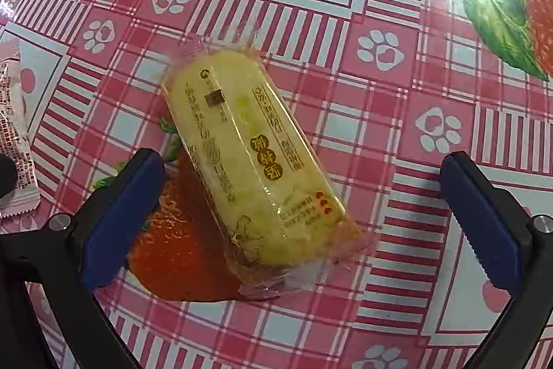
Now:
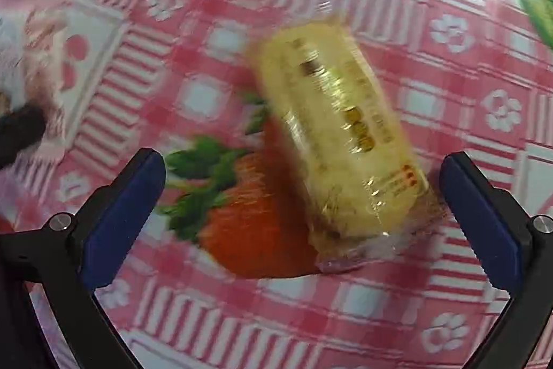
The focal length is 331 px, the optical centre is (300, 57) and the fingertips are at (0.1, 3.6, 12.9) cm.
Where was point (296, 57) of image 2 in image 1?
[203, 88]
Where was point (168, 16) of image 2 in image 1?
[102, 49]
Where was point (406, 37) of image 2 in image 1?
[327, 58]
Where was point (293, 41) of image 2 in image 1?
[202, 71]
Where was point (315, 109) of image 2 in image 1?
[221, 139]
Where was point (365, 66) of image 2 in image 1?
[272, 93]
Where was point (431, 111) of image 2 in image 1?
[353, 134]
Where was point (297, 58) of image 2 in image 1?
[204, 88]
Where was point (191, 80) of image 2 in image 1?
[119, 110]
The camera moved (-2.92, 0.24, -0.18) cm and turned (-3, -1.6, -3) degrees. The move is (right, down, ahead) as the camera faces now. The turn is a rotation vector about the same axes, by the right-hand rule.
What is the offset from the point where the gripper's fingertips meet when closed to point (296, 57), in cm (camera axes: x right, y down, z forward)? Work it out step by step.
Match in image 1: (203, 88)
Lens distortion: small
With the camera's turn undone = (203, 88) rotated by (3, 1.6, 3) degrees = (212, 66)
Disparity in x = 212 − 296 = -84 px
Pixels from centre = 212 − 300 = -88 px
Depth = (focal length × move right − pixels from centre × move ahead) ÷ disparity = (331 × (-2.92) − (-88) × (-0.18)) ÷ (-84) = (-966.52 − 15.84) ÷ (-84) = -982.36 ÷ (-84) = 11.7 cm
Right of the camera = (x − centre x) × depth ÷ focal length = (296 − 300) × 11.7 ÷ 331 = -0.1 cm
Down from the camera = (y − centre y) × depth ÷ focal length = (57 − 57) × 11.7 ÷ 331 = 0.0 cm
From the fingertips = (right, down, depth) − fingertips = (-0.1, 0.0, 11.7) − (0.1, 3.6, 12.9) = (-0.2, -3.6, -1.2) cm
Would the fingertips close on that exact spot? no
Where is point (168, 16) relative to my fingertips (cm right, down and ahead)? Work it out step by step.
Match in image 1: (102, 49)
Lens distortion: too large to triangulate
Depth ≈ 13.6 cm
Right of the camera ≈ -5.8 cm
Down from the camera ≈ -1.8 cm
From the fingertips = (right, down, depth) − fingertips = (-5.8, -1.8, 13.6) − (0.1, 3.6, 12.9) = (-5.9, -5.4, 0.7) cm
Would the fingertips close on that exact spot? no
